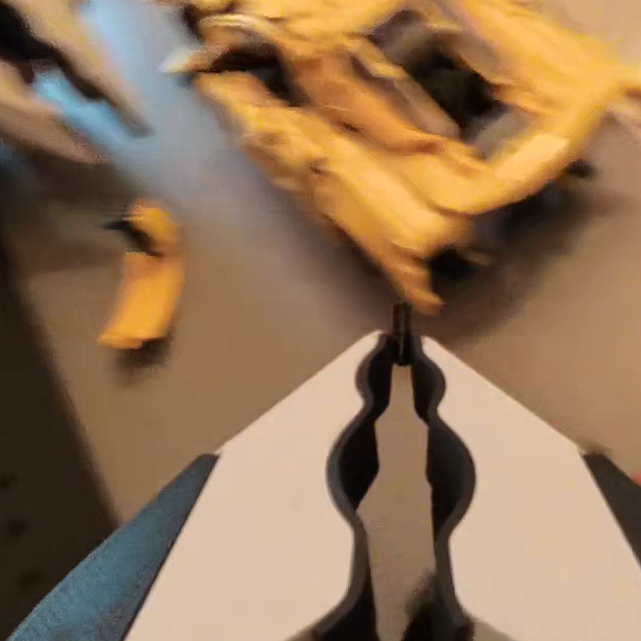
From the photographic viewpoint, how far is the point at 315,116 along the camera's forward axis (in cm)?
24.9

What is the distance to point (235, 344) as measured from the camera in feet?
0.875

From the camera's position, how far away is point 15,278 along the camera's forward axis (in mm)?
331

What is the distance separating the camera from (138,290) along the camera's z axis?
0.295 m

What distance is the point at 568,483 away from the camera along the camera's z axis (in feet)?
0.269

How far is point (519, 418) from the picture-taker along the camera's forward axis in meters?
0.098

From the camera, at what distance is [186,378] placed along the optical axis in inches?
10.48
